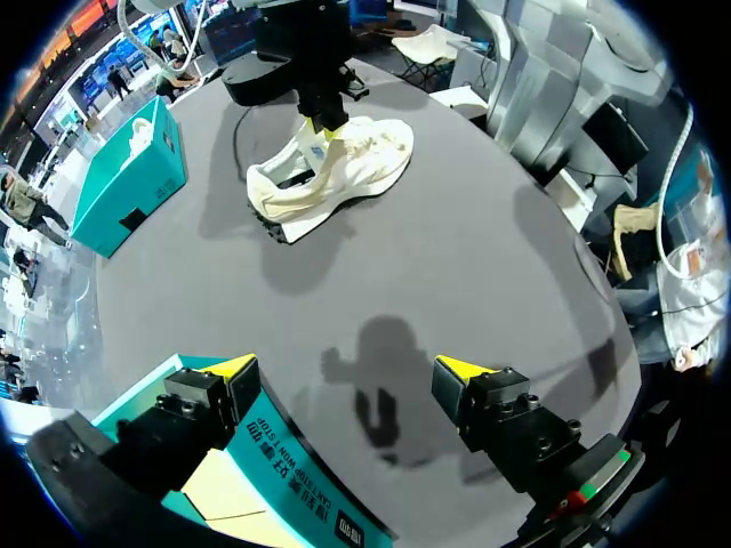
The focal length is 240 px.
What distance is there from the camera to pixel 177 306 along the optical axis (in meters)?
0.316

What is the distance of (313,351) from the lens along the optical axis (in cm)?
29.4

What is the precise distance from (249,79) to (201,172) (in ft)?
1.290

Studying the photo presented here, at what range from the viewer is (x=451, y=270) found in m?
0.322

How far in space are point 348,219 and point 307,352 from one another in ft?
0.644

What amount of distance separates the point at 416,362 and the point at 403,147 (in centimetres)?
31.4

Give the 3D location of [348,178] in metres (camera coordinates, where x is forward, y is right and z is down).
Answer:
(0.307, -0.012, -0.127)

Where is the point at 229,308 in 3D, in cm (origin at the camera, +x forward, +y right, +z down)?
(31.4, -18.7, 5.1)

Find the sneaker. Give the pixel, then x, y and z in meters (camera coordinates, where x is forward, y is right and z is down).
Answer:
(337,171), at (0.289, -0.026, -0.130)

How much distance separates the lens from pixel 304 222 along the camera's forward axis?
1.095 ft

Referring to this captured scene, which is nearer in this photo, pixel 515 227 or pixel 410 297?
pixel 410 297

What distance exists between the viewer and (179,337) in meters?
0.299

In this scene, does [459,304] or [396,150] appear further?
[396,150]

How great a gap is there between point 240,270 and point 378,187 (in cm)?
24.4

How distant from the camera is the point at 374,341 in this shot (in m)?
0.296

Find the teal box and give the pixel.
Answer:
(127, 176)

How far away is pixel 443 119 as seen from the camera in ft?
1.421

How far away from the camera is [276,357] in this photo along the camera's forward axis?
0.955 ft
